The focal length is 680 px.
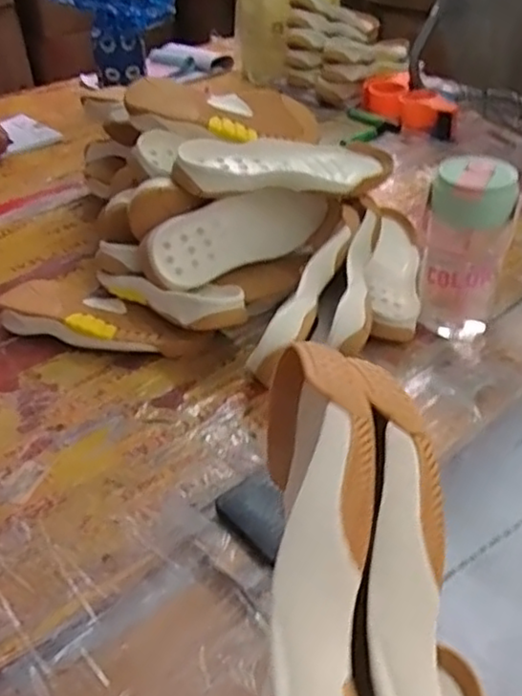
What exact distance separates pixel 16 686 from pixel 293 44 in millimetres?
1393

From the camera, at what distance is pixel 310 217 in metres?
0.833

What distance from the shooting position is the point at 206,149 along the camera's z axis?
786 mm

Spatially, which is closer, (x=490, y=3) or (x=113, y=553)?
(x=113, y=553)

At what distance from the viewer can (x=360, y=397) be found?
276 millimetres

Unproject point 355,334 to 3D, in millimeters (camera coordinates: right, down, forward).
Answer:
(92, -14, 667)

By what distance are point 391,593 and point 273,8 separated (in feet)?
5.040

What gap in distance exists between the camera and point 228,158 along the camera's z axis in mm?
785

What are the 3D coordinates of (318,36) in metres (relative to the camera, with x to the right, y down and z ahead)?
(0.125, -0.671, 1.445)

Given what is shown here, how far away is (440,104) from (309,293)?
0.775 m

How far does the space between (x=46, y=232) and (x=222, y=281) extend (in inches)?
15.14

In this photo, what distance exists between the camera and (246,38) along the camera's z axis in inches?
63.15

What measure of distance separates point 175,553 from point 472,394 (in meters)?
0.328

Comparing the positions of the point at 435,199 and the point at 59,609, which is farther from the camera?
the point at 435,199

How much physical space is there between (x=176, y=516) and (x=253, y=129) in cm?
49.7

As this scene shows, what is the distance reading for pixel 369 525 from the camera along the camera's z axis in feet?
0.789

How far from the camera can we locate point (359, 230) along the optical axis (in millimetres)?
751

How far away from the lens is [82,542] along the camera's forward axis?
55.2 centimetres

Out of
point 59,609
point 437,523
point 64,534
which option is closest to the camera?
point 437,523

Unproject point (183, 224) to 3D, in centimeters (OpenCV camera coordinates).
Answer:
(-8.8, -14.0, 76.2)

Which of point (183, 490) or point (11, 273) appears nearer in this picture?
point (183, 490)

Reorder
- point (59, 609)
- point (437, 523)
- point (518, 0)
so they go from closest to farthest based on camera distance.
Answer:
point (437, 523) → point (59, 609) → point (518, 0)

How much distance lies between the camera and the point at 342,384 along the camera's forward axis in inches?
10.93
